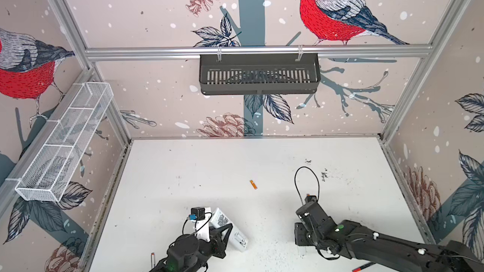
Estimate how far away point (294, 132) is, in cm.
127.0
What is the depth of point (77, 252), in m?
0.932
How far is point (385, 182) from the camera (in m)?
1.087
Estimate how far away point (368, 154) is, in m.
1.187
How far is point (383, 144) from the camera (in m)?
1.280
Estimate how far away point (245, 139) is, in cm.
129.9
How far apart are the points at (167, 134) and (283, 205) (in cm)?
65.4
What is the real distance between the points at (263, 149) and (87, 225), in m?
0.756
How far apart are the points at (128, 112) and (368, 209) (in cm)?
105.7
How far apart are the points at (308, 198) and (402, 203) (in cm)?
45.8
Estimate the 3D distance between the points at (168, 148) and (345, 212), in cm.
78.2
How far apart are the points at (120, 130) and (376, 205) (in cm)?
111.5
